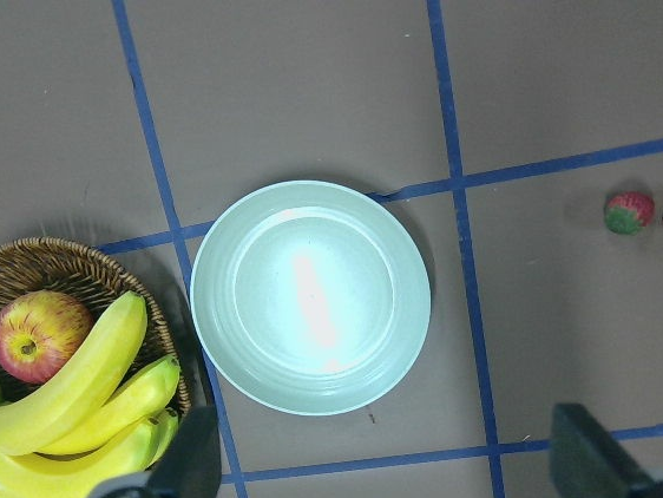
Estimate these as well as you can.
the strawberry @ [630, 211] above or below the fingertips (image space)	Above.
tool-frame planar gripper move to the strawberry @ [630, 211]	190 millimeters to the right and 38 millimeters up.
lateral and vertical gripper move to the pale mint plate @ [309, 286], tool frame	47 millimeters to the left and 28 millimeters down.
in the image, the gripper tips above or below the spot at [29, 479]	Above.
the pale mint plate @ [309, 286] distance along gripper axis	301 millimeters.
